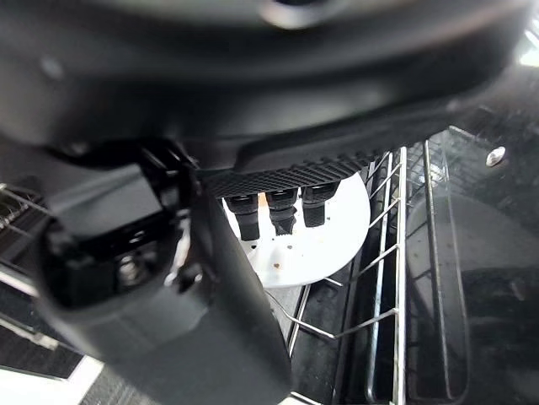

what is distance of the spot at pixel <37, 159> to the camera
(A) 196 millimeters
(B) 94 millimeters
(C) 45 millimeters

(C)

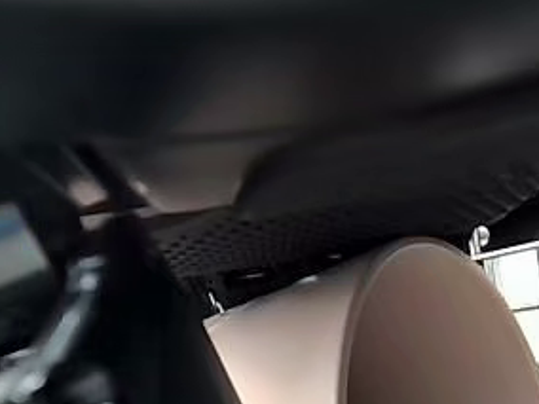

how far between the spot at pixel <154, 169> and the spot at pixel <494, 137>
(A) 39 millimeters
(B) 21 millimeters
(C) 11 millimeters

(A)

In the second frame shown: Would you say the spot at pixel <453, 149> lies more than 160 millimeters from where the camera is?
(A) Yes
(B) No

(B)

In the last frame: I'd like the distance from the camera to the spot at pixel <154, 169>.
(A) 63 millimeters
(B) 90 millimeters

(A)

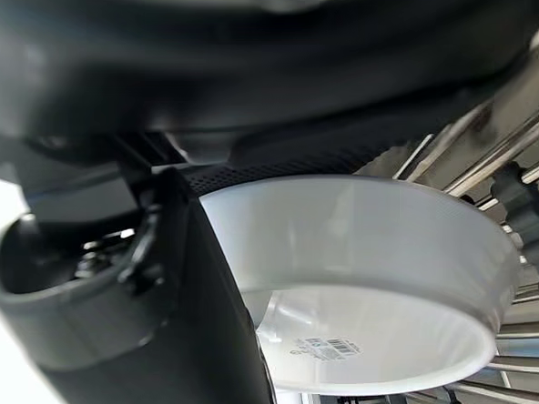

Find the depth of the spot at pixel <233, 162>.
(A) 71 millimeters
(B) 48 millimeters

(A)

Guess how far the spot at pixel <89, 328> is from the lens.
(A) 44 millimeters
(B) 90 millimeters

(A)

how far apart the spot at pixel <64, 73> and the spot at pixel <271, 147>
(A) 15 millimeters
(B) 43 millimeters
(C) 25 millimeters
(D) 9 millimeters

(B)

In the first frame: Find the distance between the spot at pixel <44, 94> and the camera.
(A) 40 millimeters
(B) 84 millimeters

(A)

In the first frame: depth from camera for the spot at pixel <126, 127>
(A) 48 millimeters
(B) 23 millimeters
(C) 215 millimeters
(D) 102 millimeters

(A)

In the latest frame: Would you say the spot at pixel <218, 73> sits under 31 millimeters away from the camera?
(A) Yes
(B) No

(B)

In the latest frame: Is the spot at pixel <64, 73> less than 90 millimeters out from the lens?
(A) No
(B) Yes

(B)

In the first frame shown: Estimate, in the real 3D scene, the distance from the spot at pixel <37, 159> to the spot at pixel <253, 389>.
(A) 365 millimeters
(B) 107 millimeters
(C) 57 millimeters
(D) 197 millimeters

(B)

